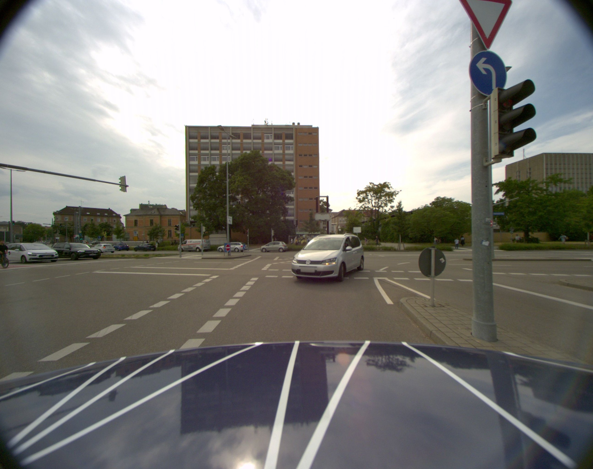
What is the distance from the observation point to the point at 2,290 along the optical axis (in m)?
7.85

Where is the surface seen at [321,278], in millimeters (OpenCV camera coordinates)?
(794, 1366, 6839)

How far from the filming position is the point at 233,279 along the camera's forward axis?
8570 millimetres

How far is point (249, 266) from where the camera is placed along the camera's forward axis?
1295cm

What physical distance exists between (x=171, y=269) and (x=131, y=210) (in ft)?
291

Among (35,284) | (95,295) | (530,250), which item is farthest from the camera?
(530,250)

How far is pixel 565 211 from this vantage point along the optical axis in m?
32.6

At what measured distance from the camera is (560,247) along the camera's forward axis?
25766 mm

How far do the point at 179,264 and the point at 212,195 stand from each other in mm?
28219

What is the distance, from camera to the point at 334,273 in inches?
272

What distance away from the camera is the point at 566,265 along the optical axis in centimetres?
1161

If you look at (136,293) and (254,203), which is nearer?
(136,293)

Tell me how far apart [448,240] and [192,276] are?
48422mm

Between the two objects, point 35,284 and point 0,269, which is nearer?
point 35,284

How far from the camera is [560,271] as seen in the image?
9574 mm

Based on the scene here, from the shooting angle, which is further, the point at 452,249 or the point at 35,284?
the point at 452,249

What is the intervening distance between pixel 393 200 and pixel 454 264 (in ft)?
147

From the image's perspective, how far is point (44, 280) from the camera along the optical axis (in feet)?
30.9

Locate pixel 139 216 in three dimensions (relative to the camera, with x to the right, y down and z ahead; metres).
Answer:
(-58.92, -7.37, 77.58)

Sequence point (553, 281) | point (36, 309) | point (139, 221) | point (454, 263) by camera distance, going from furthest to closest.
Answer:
point (139, 221), point (454, 263), point (553, 281), point (36, 309)

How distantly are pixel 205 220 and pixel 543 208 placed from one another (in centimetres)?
5354

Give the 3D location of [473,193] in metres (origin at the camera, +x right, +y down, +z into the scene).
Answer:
(2.37, -0.58, 2.80)

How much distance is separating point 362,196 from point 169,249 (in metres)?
51.6
